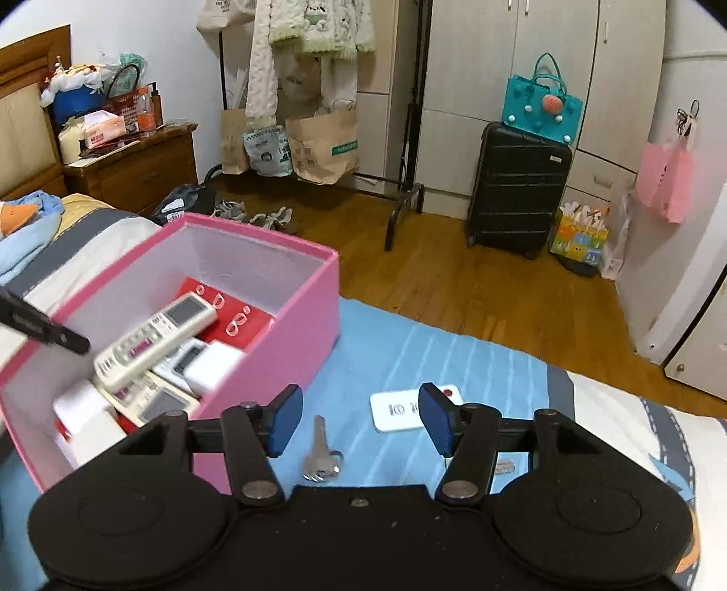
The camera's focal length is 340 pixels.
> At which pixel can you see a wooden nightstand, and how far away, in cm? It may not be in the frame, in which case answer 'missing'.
(136,168), 80.8 cm
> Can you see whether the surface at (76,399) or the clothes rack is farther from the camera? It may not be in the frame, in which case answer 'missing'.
the clothes rack
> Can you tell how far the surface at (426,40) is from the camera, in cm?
~100.3 cm
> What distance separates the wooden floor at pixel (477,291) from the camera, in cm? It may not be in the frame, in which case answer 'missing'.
~113.9 cm
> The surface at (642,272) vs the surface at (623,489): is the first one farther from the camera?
yep
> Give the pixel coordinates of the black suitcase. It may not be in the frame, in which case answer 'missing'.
(518,187)
